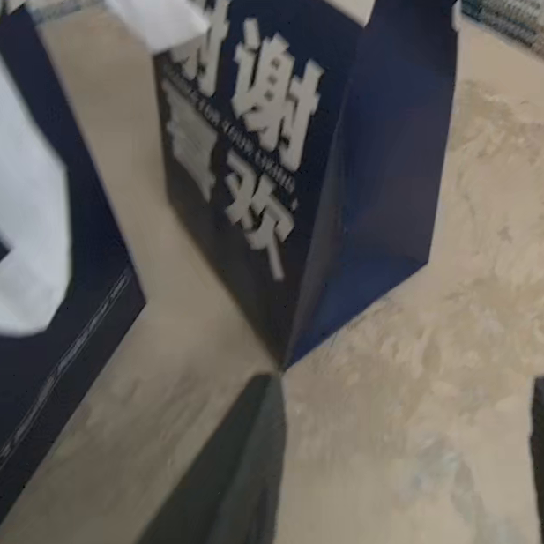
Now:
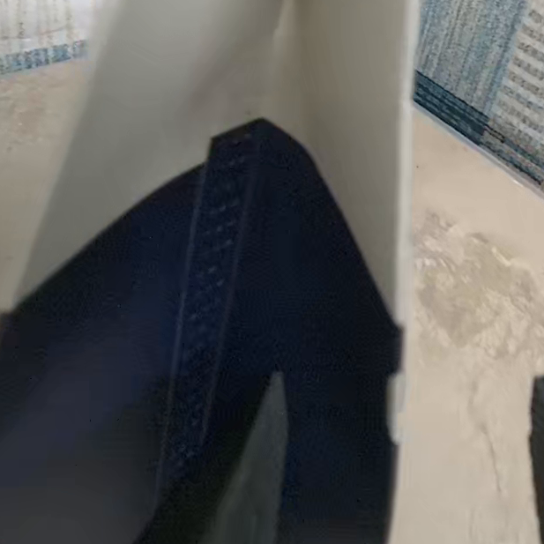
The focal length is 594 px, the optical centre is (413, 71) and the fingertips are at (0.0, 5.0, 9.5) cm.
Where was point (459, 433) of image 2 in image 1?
[450, 200]
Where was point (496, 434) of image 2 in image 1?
[475, 200]
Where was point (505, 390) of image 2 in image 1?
[483, 173]
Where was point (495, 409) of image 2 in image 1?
[475, 186]
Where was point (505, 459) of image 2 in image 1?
[481, 213]
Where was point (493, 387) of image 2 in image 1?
[474, 173]
